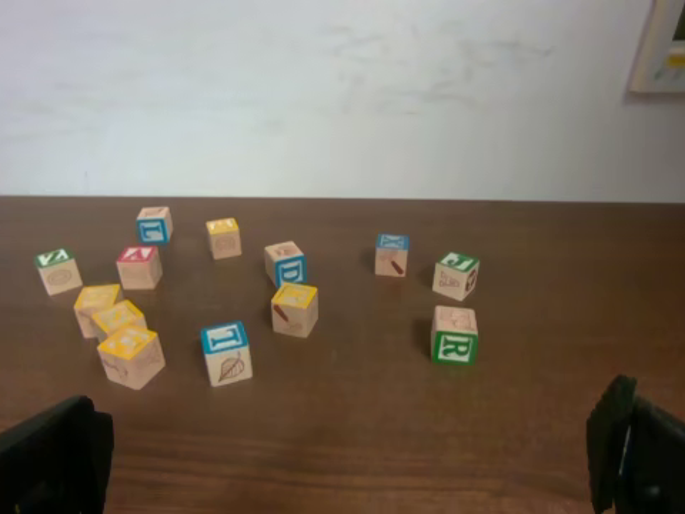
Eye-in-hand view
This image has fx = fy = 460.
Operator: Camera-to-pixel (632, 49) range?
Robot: around 540 mm
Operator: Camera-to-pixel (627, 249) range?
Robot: around 515 mm
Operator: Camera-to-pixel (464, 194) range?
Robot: around 630 mm
